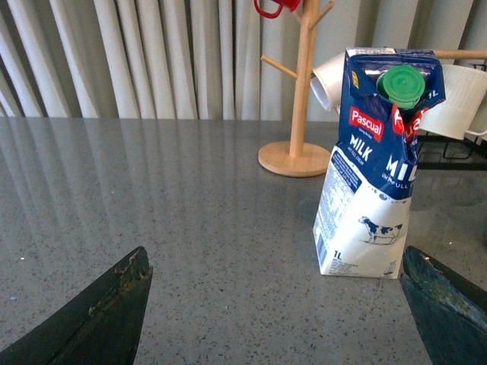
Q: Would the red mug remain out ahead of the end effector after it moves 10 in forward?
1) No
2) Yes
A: 2)
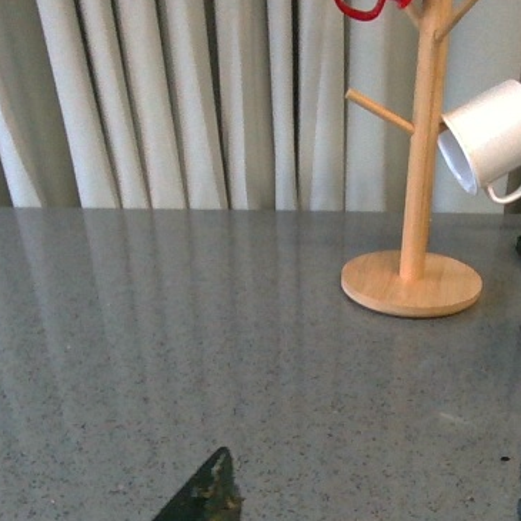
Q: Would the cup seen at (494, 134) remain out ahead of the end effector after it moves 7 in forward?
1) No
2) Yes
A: 2)
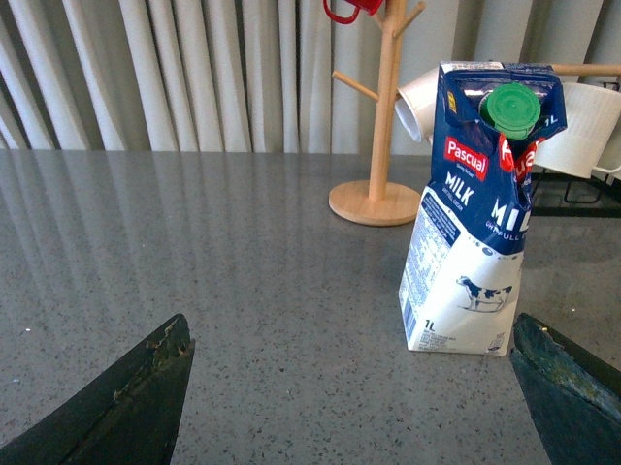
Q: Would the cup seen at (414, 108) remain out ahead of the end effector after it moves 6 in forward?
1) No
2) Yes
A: 2)
